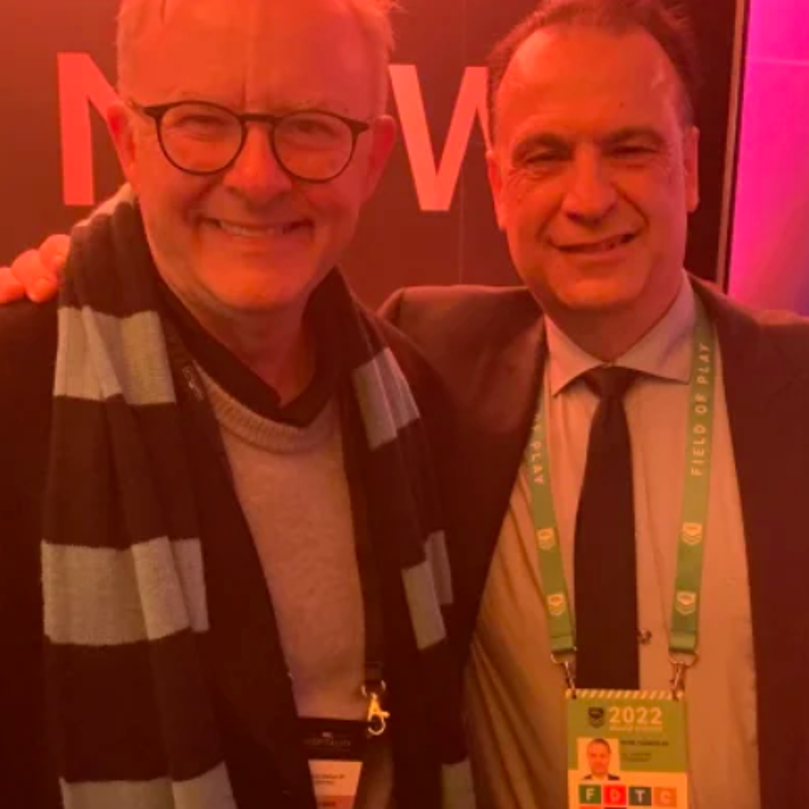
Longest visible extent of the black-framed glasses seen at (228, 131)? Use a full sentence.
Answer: The physical length of the black-framed glasses seen at (228, 131) comes to roughly 14 centimeters.
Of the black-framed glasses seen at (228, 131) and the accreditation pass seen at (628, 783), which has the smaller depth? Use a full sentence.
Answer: Of the black-framed glasses seen at (228, 131) and the accreditation pass seen at (628, 783), the camera is closer to the black-framed glasses.
